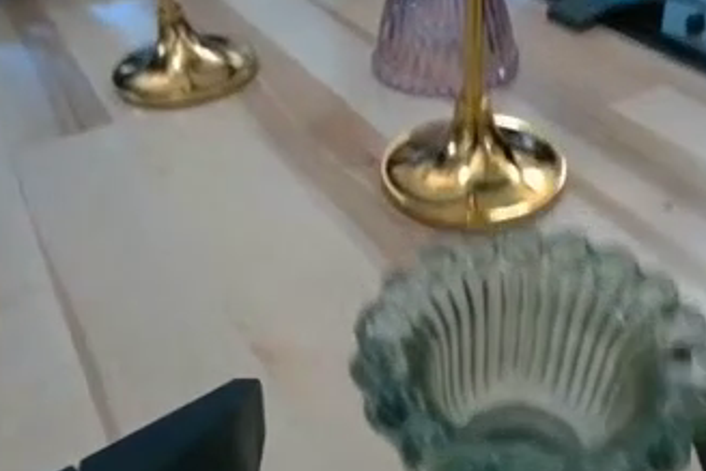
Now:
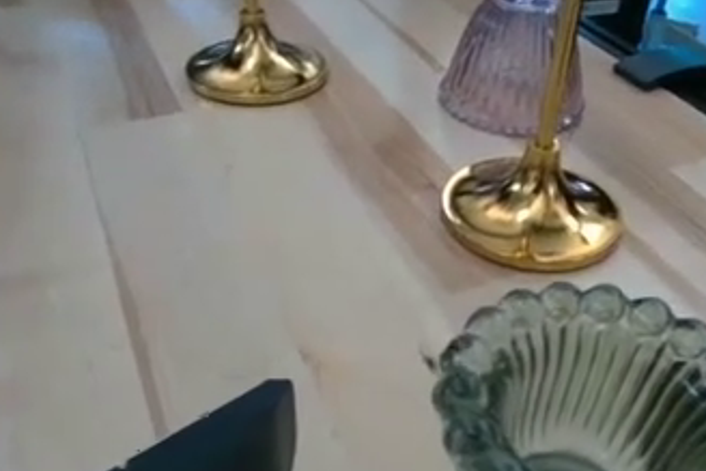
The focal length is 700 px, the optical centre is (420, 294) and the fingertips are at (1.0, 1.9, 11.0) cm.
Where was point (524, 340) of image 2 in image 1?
[445, 299]
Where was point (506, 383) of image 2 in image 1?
[432, 346]
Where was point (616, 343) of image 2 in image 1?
[540, 285]
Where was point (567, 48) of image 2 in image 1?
out of view
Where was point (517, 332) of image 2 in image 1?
[436, 291]
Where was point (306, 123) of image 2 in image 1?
[240, 115]
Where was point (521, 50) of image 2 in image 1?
[444, 8]
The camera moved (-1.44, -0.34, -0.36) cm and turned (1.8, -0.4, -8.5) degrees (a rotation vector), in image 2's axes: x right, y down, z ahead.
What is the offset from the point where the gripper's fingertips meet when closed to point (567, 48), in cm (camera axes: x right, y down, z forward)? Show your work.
Same point in image 1: out of view, so can't triangulate
Depth by eye ≈ 22.4 cm
Right of the camera = (x - centre x) * depth / focal length = (567 - 420) * 22.4 / 700 = 4.7 cm
Down from the camera = (y - centre y) * depth / focal length = (48 - 294) * 22.4 / 700 = -7.9 cm
From the fingertips = (right, down, depth) - fingertips = (4.7, -7.9, 22.4) - (1.0, 1.9, 11.0) = (3.7, -9.8, 11.4) cm
Would closing now pinch that exact spot? no
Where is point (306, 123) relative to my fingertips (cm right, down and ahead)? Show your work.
Same point in image 1: (240, 115)
Lens distortion: small
Without the rotation = (240, 115) rotated by (-1.8, 0.4, 8.5) degrees = (273, 114)
Disparity in x = 273 - 306 = -33 px
Pixels from centre = 273 - 420 = -147 px
Depth = (focal length * move right - pixels from centre * move ahead) / disparity = (700 * (-1.44) - (-147) * (-0.36)) / (-33) = (-1008 - 52.92) / (-33) = -1060.92 / (-33) = 32.1 cm
Right of the camera = (x - centre x) * depth / focal length = (306 - 420) * 32.1 / 700 = -5.2 cm
Down from the camera = (y - centre y) * depth / focal length = (123 - 294) * 32.1 / 700 = -7.8 cm
From the fingertips = (right, down, depth) - fingertips = (-5.2, -7.8, 32.1) - (1.0, 1.9, 11.0) = (-6.2, -9.7, 21.1) cm
Would closing now pinch that exact spot? no
